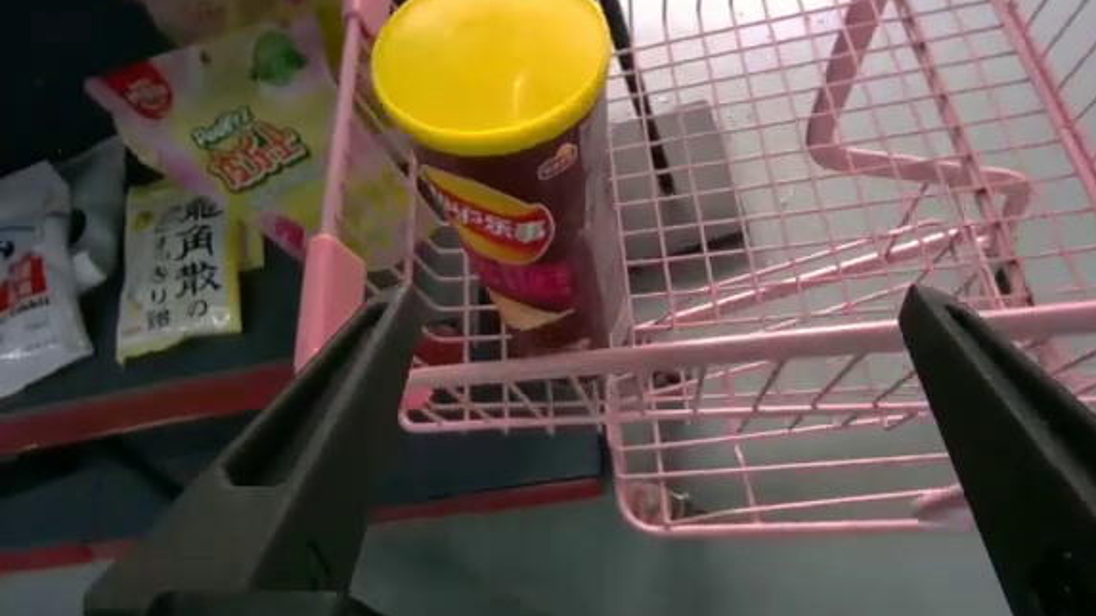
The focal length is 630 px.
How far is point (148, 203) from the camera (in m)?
0.609
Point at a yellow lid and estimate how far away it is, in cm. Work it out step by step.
Location: (490, 46)
Opposite edges: (373, 68), (607, 68)
Size in pixels = 607 − 373 = 234 px
Actual size ≈ 6.7 cm
Distance = focal length × actual size / size in pixels = 630 × 6.7 / 234 = 18.0 cm
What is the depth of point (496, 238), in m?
0.215
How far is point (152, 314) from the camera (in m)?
0.558
